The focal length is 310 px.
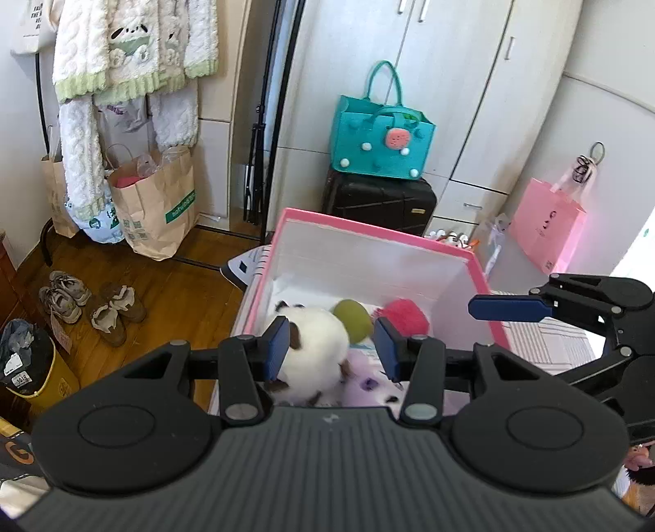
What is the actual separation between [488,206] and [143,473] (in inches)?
56.66

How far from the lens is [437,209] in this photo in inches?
48.89

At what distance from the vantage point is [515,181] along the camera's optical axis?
115.3 centimetres

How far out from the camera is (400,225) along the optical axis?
98.9cm

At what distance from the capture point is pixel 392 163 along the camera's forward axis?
35.16 inches

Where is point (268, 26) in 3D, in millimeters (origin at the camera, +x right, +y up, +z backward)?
(-236, 872, -926)

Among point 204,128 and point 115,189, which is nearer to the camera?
point 115,189

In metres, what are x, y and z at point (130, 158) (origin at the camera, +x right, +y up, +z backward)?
(-0.840, 0.395, -1.051)

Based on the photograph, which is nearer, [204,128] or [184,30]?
[184,30]

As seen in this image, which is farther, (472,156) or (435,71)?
(472,156)

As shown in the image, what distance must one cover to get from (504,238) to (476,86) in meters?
0.650

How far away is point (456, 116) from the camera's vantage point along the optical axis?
96.1 cm

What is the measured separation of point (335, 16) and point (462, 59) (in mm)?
449

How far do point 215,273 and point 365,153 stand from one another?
0.738 meters

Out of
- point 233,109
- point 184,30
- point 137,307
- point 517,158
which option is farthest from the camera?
point 517,158

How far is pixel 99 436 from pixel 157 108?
1099 millimetres

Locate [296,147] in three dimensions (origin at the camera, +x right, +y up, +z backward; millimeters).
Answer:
(-116, 362, -1016)

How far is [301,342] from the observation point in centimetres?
21.1

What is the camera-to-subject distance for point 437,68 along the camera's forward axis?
0.843m

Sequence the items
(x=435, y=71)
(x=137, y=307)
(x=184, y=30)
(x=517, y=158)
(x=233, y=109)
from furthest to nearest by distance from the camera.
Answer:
(x=517, y=158), (x=233, y=109), (x=137, y=307), (x=435, y=71), (x=184, y=30)

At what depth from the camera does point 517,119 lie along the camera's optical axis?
96.0 centimetres

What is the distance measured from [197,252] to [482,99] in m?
1.285

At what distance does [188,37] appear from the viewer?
671 millimetres
